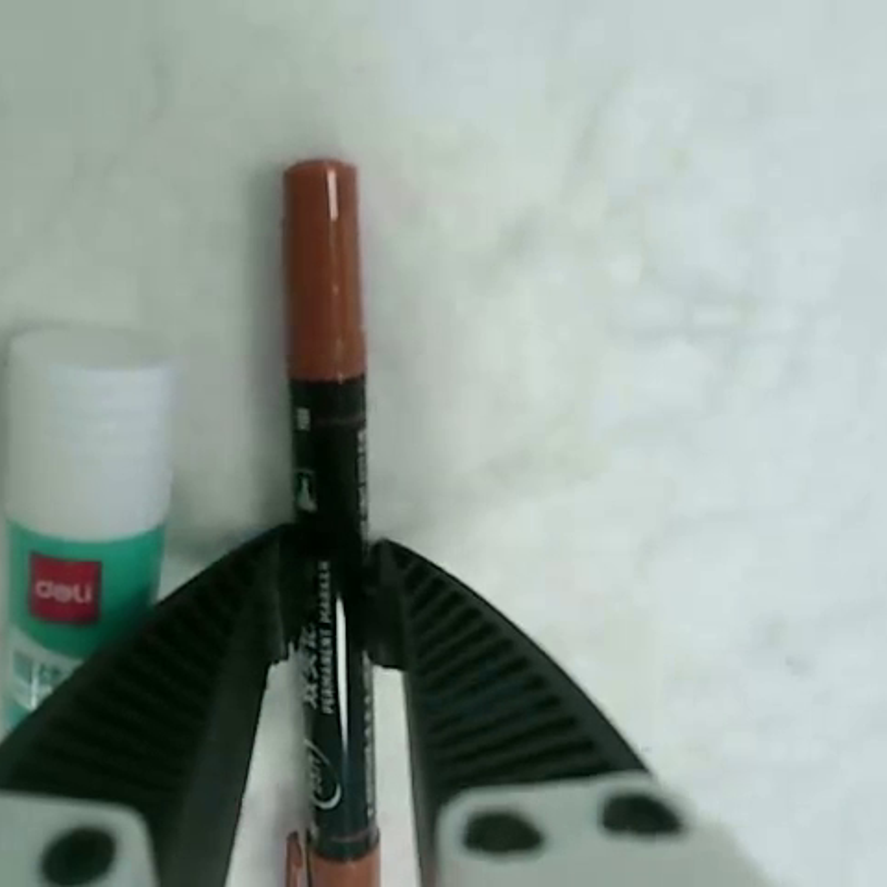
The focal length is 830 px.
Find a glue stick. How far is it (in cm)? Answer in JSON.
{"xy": [84, 501], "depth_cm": 11.2}
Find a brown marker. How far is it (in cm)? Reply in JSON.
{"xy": [324, 370], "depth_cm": 12.0}
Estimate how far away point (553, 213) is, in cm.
12.0
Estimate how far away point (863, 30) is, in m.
0.114
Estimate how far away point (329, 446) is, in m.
0.123
